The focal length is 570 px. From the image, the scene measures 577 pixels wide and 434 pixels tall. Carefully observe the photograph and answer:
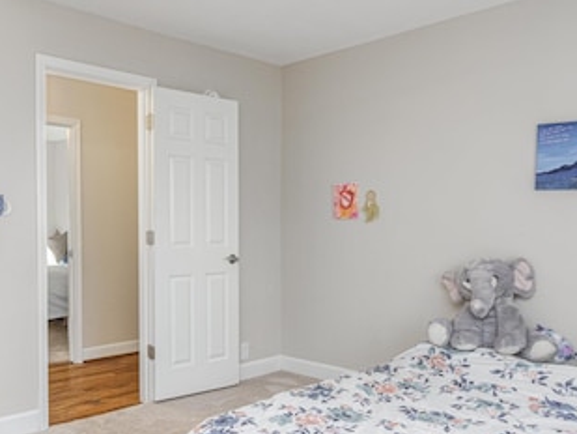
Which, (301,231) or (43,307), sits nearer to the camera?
(43,307)

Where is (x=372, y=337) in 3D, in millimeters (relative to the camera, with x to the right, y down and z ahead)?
(566, 858, 4238)

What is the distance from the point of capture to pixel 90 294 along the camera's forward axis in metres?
4.87

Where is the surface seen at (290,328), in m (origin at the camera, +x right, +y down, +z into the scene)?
(-0.01, 0.91, 4.74)

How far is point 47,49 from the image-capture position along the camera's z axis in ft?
10.5

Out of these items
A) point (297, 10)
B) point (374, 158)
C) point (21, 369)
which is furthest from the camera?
point (374, 158)

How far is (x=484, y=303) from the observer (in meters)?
3.50

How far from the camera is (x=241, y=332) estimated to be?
4450 millimetres

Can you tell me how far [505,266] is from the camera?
3605 millimetres

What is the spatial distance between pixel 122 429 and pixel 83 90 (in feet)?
9.76

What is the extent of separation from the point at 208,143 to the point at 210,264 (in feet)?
2.88

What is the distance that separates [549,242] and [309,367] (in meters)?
1.97

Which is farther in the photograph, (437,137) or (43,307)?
(437,137)

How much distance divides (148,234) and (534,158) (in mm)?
2381

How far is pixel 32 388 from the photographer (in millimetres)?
3087

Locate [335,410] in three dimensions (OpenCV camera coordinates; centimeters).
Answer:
(18, 81, 246)

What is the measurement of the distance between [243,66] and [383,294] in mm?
2020

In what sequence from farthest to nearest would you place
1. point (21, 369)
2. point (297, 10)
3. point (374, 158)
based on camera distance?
point (374, 158), point (297, 10), point (21, 369)

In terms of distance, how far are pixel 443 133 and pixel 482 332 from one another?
128 centimetres

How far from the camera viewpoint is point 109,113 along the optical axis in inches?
199

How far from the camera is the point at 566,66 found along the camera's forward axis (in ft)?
11.4

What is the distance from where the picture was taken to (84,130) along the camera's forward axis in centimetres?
487

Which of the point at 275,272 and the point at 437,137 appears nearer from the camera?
the point at 437,137
